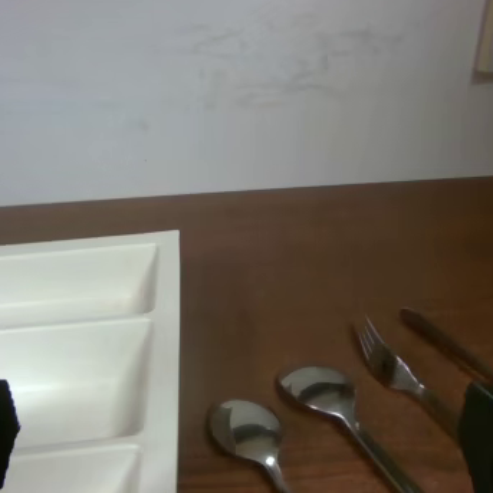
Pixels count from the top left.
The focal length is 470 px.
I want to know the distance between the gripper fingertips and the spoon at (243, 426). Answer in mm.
218mm
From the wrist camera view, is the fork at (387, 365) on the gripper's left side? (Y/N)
N
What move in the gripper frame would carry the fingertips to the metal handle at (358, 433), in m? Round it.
right 0.08m, down 0.16m, forward 0.14m
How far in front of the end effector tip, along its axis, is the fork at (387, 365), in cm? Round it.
19cm
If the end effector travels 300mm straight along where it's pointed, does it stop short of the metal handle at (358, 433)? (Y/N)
N
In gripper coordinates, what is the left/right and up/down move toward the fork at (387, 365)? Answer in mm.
right 109mm, down 152mm
